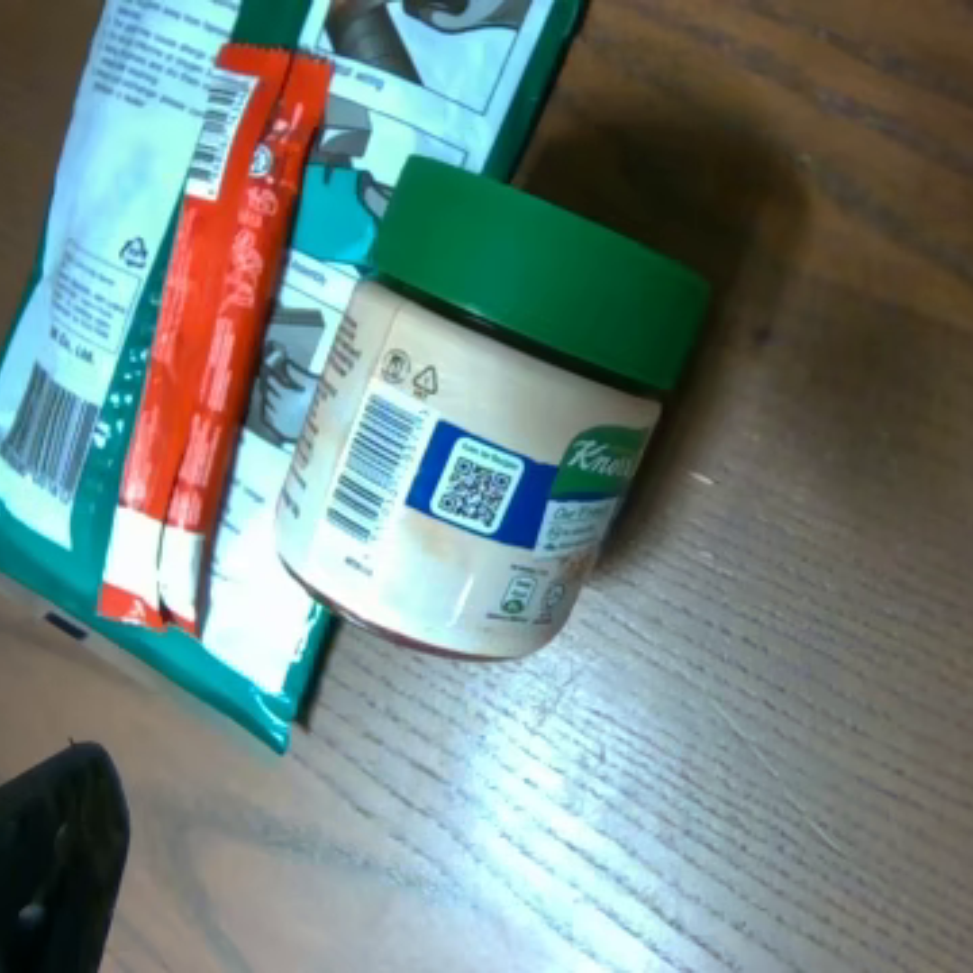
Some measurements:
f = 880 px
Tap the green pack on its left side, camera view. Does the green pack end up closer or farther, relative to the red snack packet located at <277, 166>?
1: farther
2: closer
1: farther
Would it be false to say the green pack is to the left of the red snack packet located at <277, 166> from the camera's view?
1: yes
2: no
1: yes
